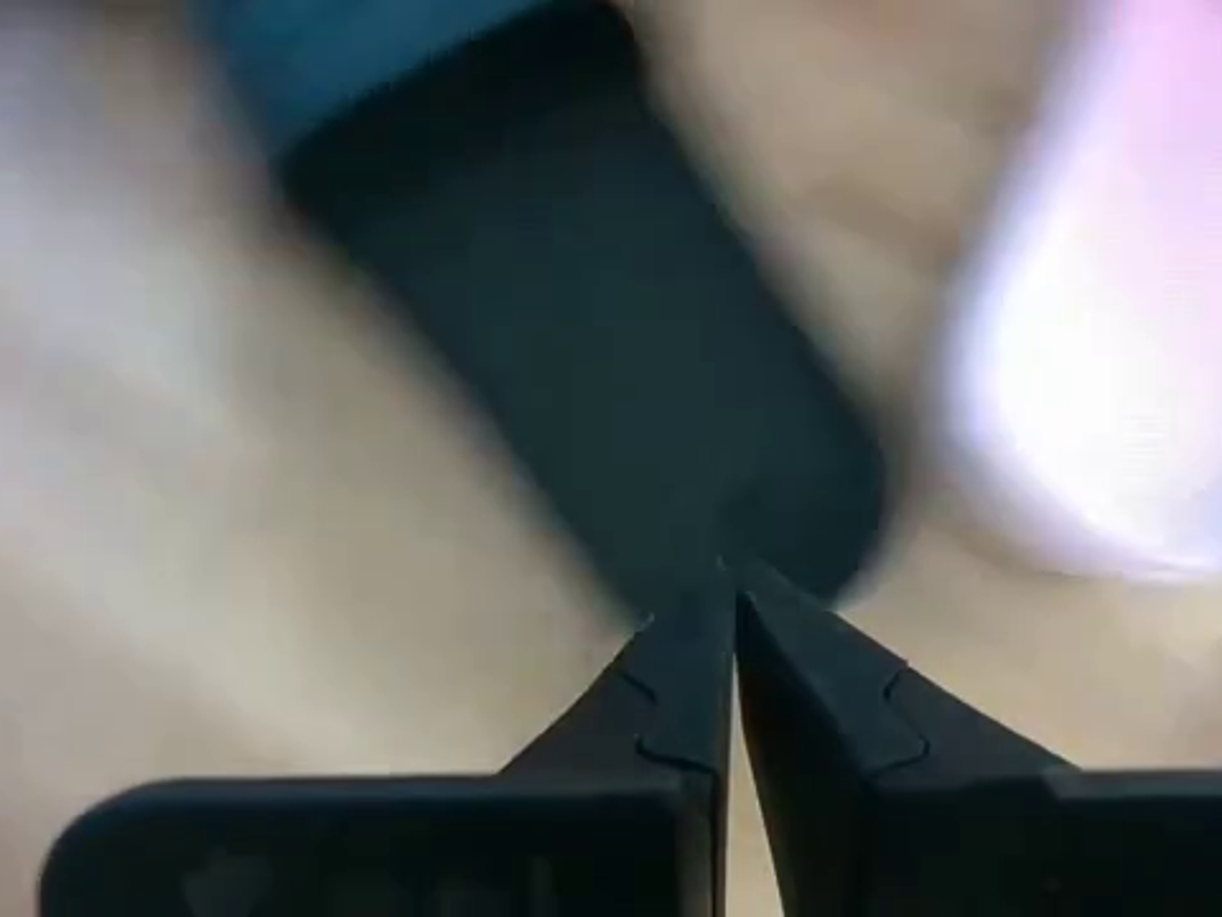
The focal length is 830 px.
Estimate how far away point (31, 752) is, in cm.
19.5
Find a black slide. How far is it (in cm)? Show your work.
Position in the image: (602, 334)
Opposite edges: (443, 353), (712, 192)
Apparent span = √((712 - 443)² + (353 - 192)²) = 313 px
Physical span ≈ 7.8 cm
Distance from the camera = focal length · physical span / apparent span = 830 · 7.8 / 313 = 20.7 cm
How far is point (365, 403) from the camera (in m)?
0.206
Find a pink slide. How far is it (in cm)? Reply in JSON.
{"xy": [1185, 306], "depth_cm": 17.1}
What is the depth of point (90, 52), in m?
0.227
